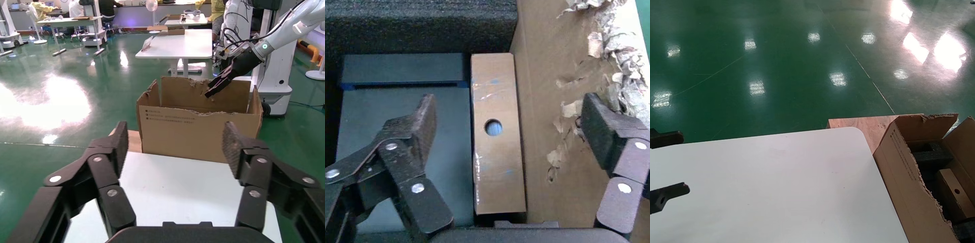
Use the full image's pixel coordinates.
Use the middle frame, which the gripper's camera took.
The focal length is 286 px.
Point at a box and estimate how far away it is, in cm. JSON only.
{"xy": [499, 163], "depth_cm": 31.3}
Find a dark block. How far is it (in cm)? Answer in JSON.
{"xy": [397, 20], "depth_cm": 31.5}
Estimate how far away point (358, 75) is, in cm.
37.0
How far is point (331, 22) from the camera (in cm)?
31.1
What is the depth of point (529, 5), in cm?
28.8
